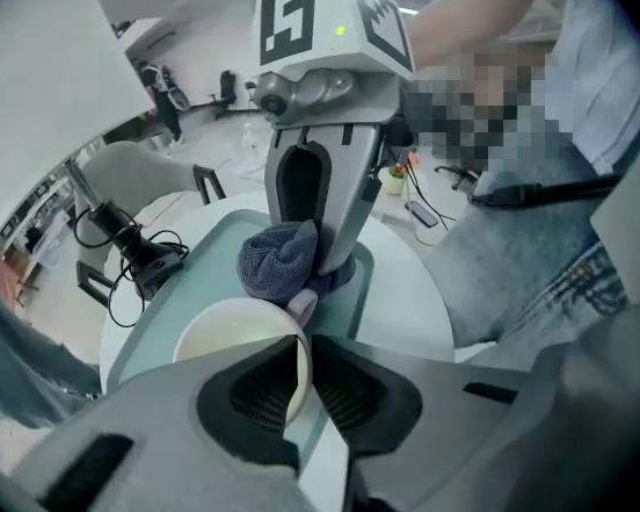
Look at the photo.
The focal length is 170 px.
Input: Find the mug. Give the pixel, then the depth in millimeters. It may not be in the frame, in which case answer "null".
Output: [223, 332], 116 mm
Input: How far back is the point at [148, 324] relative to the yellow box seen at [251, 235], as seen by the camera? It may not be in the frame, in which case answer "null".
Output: null
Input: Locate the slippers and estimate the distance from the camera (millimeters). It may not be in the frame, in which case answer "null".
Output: null
